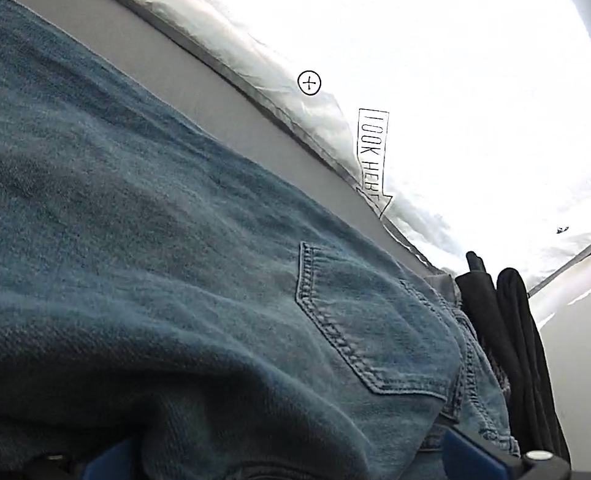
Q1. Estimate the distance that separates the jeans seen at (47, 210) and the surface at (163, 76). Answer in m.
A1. 0.228 m

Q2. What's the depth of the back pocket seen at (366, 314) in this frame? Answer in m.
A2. 0.264 m

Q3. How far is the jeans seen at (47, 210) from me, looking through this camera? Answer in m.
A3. 0.156 m

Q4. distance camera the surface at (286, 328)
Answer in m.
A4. 0.204 m

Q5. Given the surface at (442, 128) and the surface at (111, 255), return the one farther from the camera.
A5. the surface at (442, 128)

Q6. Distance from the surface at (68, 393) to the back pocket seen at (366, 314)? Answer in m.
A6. 0.188 m

